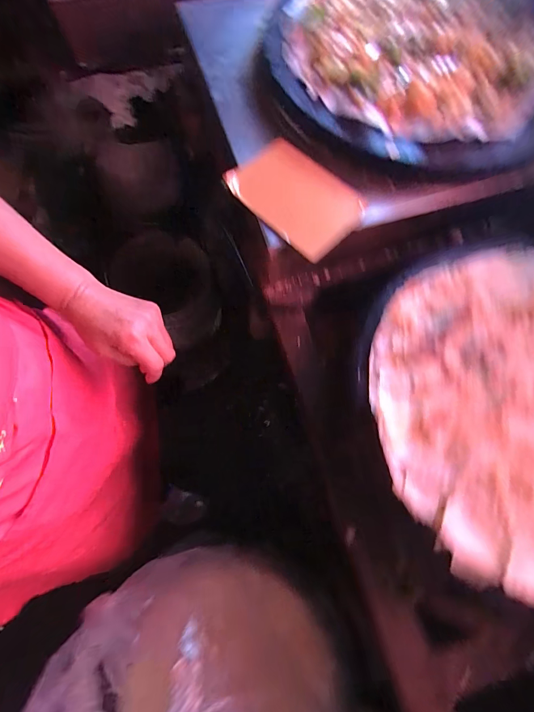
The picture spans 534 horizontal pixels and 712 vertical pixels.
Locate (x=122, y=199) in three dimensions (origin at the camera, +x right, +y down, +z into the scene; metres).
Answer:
(-0.443, -0.487, 1.044)

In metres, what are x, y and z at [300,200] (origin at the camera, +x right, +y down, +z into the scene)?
(0.039, -0.177, 0.376)

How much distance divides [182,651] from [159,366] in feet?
1.04

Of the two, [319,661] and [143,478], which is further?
[143,478]

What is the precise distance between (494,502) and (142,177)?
3.741 ft

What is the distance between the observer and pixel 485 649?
1.046 feet

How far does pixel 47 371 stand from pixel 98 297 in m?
0.09

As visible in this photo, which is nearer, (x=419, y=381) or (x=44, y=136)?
(x=419, y=381)

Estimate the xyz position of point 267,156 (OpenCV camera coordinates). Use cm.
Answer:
(0.2, -23.2, 38.4)

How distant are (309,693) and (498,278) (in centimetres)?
59.8

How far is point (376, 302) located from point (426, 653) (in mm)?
351

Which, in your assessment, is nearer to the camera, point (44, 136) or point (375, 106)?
point (375, 106)

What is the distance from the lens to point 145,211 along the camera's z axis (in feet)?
3.46

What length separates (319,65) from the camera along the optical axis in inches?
15.95

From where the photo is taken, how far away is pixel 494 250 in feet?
1.22

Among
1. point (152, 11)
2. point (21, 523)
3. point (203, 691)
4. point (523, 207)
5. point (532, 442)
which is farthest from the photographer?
point (152, 11)

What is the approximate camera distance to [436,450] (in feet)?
0.97

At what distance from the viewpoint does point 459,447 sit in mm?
297

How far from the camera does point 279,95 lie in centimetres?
38.9

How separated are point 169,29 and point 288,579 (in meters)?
0.97

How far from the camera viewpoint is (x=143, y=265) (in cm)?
112.1

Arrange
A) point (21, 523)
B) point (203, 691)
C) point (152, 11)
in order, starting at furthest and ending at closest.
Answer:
point (152, 11)
point (203, 691)
point (21, 523)

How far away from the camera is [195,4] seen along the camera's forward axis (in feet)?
1.70
